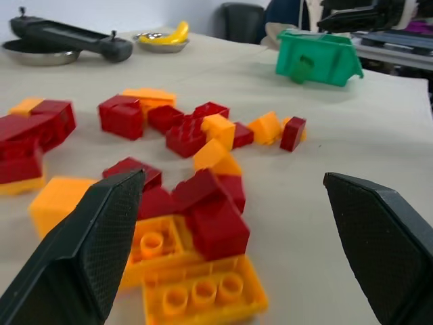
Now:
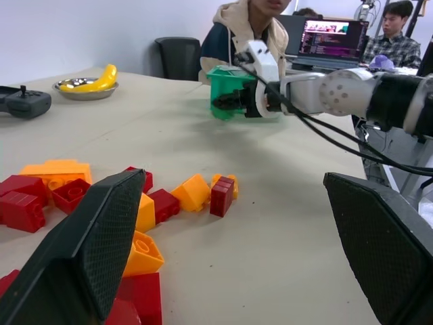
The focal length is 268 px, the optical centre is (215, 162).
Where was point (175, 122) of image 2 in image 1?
[243, 77]
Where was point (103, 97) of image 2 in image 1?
[175, 52]
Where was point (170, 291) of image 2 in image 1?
[249, 194]
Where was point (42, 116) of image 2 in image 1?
[125, 62]
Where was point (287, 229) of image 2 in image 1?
[353, 169]
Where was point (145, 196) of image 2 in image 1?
[227, 121]
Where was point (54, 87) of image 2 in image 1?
[133, 39]
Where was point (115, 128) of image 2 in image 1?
[189, 76]
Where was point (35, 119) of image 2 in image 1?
[120, 63]
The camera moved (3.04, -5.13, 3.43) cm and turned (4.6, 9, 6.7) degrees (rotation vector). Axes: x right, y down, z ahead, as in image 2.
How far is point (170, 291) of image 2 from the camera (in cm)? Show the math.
In image 1: (249, 194)
Lens distortion: small
With the camera's turn undone = (249, 194) rotated by (-4.6, -9, -6.7) degrees = (212, 214)
Shift in y = 214 - 291 = -77 px
Pixels from centre = 214 - 162 = 52 px
Depth = (focal length × move down - pixels from centre × move ahead) / shift = (268 × (-5.13) - 52 × 3.43) / (-77) = (-1374.84 - 178.36) / (-77) = -1553.2 / (-77) = 20.2 cm
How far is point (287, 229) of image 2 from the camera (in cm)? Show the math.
In image 1: (353, 169)
Lens distortion: small
With the camera's turn undone = (353, 169) rotated by (-4.6, -9, -6.7) degrees = (305, 177)
Shift in y = 177 - 229 = -52 px
Pixels from centre = 177 - 162 = 15 px
Depth = (focal length × move down - pixels from centre × move ahead) / shift = (268 × (-5.13) - 15 × 3.43) / (-52) = (-1374.84 - 51.45) / (-52) = -1426.29 / (-52) = 27.4 cm
